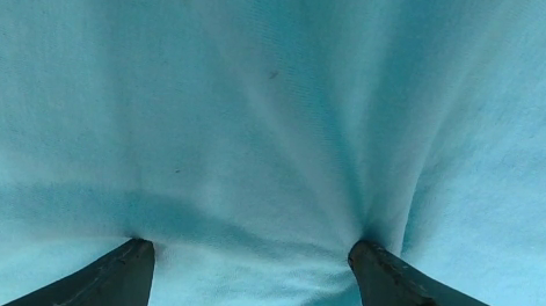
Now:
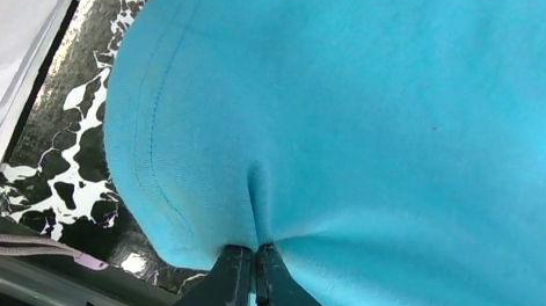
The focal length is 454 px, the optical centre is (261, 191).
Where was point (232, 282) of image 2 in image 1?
on the gripper
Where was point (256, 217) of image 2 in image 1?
moved
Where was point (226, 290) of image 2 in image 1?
on the gripper
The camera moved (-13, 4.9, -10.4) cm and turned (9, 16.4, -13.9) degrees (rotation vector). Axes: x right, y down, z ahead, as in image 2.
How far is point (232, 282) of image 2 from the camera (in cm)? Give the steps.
In image 1: it moves with the camera, so can't triangulate
Depth: about 10.6 cm
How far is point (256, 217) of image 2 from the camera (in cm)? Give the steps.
In image 1: it moved, so can't triangulate
Depth: about 14.2 cm
